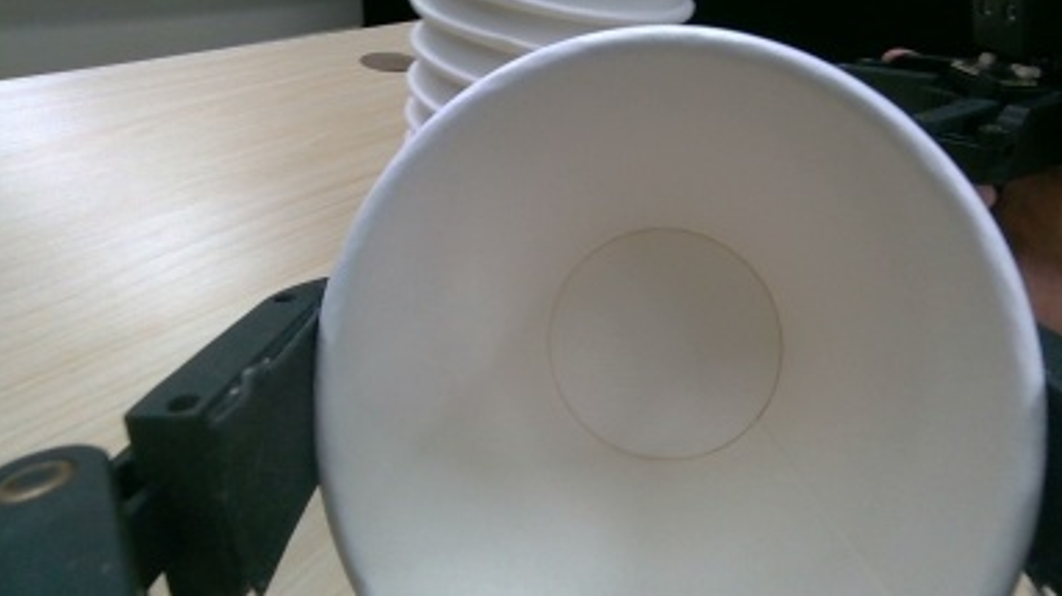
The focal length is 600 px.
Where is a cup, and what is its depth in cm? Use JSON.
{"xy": [666, 334], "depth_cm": 9.9}
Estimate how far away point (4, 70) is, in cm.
119.5
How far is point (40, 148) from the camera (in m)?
0.316
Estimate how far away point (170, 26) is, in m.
1.384
